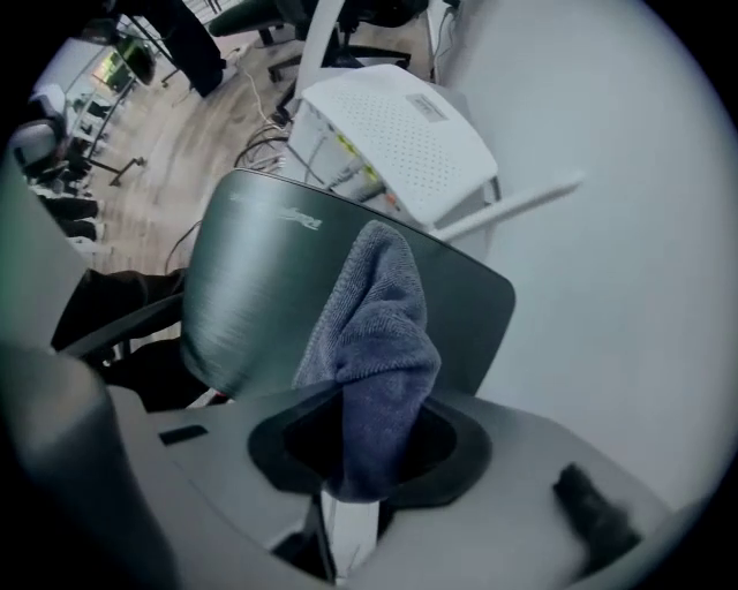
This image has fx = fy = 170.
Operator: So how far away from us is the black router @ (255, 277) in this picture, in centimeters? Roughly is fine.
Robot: 10 centimeters.
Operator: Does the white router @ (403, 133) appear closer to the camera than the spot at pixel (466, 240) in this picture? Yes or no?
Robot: Yes.
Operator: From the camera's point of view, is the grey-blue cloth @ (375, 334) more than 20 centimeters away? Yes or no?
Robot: No.
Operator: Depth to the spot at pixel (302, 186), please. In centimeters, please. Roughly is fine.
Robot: Estimated at 10 centimeters.
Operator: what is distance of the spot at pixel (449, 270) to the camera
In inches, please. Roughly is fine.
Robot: It's roughly 4 inches from the lens.
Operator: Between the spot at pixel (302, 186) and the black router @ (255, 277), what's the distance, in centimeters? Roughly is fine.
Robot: That's roughly 7 centimeters.
